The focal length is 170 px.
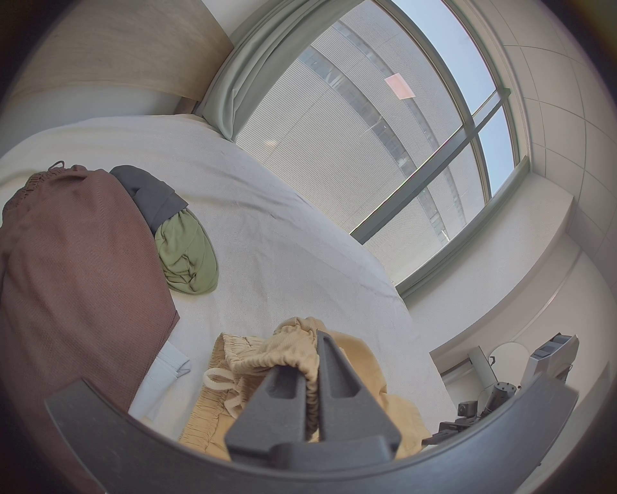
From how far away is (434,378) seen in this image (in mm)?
596

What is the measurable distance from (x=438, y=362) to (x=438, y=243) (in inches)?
64.47

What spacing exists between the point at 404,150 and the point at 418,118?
0.304 meters

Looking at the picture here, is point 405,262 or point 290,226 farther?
point 405,262

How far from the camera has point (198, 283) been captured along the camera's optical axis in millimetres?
208

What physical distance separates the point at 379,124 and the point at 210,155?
3.926ft

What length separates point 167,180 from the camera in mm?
286

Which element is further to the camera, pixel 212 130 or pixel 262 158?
pixel 262 158

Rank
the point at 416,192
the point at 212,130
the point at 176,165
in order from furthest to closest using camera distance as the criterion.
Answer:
the point at 416,192
the point at 212,130
the point at 176,165

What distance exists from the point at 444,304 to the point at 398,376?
1.658 metres

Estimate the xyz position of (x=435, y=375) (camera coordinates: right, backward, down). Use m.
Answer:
(0.711, -0.632, 0.713)

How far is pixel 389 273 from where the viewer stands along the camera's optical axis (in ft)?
6.128

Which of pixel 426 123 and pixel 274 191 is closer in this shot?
pixel 274 191

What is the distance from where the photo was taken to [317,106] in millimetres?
917

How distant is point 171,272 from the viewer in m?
0.188

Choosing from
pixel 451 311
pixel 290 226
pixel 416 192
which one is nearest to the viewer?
pixel 290 226

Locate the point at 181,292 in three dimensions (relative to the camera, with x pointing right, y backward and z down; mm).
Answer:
(-179, -196, 64)

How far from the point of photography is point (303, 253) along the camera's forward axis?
54.1cm

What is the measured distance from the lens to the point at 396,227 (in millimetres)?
1492

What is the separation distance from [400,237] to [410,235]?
12.0cm

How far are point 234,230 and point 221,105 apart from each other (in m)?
0.848

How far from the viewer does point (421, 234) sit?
1583 millimetres

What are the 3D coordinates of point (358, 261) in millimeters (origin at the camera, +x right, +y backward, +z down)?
(310, -994, 87)
